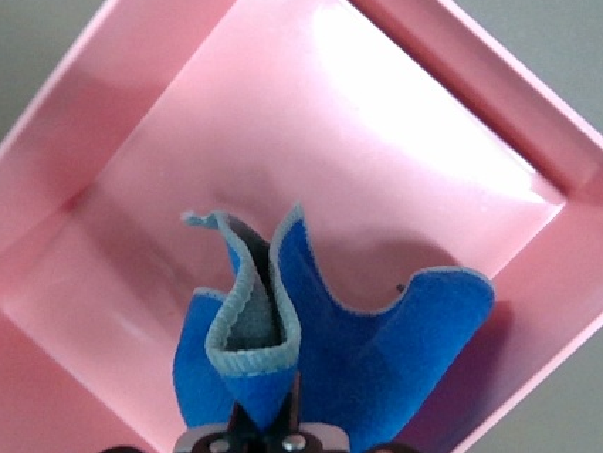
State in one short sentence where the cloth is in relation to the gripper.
The cloth is held in the gripper's jaws.
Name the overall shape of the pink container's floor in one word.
Rectangular
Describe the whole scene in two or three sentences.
A gripper at the bottom edge of the view is pinching a blue cloth with a lighter grey-blue edge. The cloth is bunched into folds above a shiny pink container, which is otherwise mostly empty. A plain grey surface shows around the container.
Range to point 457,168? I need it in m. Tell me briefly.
The camera is 0.31 meters from point 457,168.
